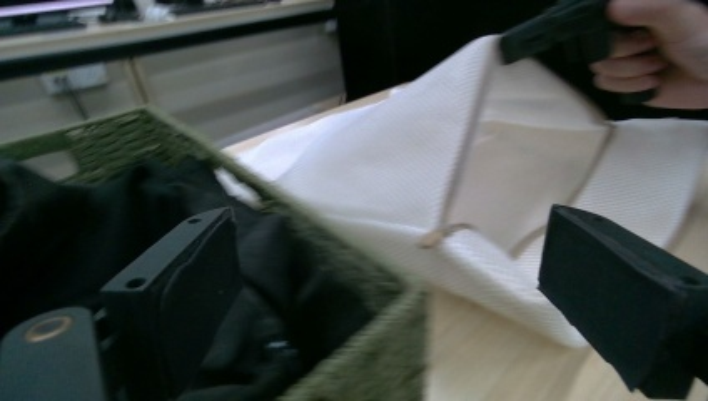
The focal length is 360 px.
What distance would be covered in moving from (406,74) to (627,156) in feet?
3.288

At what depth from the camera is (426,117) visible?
289 mm

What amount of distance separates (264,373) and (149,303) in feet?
0.353

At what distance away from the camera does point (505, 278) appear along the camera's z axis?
24.1 cm

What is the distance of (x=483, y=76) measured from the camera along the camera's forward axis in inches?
11.17

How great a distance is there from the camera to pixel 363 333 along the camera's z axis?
0.140 m

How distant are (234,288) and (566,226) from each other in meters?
0.081

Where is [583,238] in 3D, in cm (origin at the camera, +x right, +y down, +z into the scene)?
(5.2, 0.8, 8.2)

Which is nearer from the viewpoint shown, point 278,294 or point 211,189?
point 278,294

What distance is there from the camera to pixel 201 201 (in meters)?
0.225

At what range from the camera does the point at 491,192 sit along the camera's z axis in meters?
0.354

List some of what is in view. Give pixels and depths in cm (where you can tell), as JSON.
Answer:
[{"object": "dark clothes", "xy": [67, 226], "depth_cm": 17.8}, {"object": "green basket", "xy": [349, 293]}]

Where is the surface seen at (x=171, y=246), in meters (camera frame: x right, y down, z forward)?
(-0.036, 0.009, 0.071)

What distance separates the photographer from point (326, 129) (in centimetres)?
56.7

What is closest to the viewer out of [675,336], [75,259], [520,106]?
[675,336]

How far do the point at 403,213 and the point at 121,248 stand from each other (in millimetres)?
182

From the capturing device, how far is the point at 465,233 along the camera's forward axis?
26.0cm

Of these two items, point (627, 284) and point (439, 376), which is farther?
point (439, 376)
